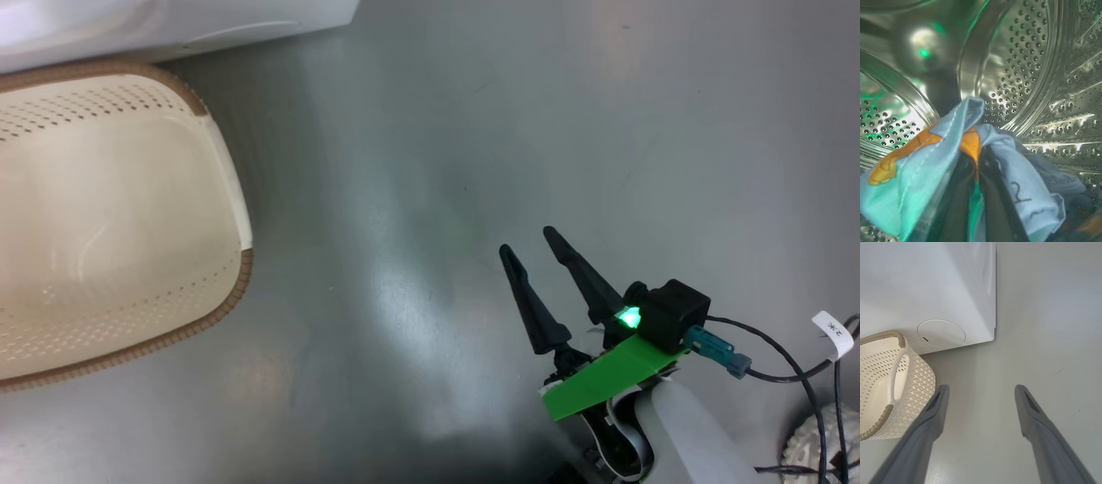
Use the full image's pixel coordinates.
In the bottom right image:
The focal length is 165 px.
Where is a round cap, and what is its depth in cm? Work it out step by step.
Position in the image: (941, 334)
Edges: (918, 326), (964, 340)
Size in the image = √((964 − 918)² + (340 − 326)²) = 48 px
Real size ≈ 10.4 cm
Distance = focal length × real size / size in the image = 165 × 10.4 / 48 = 35.8 cm
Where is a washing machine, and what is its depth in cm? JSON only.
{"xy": [896, 292], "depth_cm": 26.4}
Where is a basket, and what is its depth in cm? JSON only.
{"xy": [862, 340], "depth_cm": 38.5}
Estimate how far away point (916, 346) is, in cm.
41.8
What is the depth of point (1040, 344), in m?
0.355
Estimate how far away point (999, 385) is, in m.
0.352
